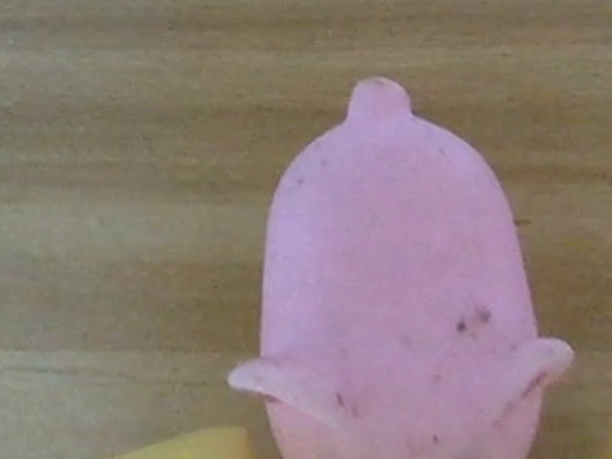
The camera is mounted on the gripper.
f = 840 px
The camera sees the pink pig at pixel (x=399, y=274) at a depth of 8.7 centimeters.
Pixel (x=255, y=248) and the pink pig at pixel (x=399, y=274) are 3.4 centimeters apart.
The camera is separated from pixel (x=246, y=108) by 12.4 centimeters.
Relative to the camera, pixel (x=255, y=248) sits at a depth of 11.7 centimeters.
